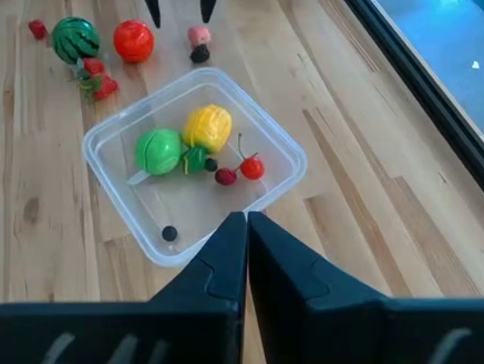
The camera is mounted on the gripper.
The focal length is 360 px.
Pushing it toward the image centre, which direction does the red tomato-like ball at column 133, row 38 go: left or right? Right
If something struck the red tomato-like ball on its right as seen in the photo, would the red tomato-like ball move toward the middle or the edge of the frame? The edge
